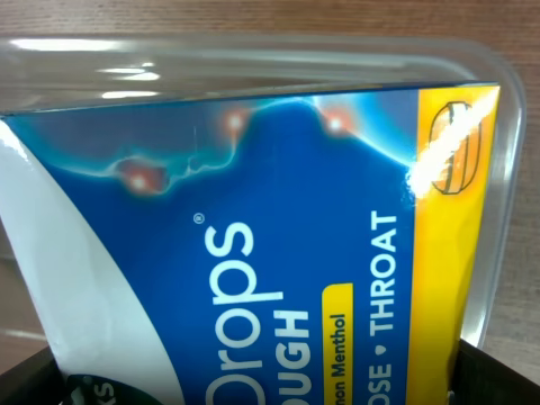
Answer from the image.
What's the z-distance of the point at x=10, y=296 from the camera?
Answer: 25.7 cm
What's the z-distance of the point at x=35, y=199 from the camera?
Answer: 5.9 cm
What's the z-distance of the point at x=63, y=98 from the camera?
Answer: 21.4 cm
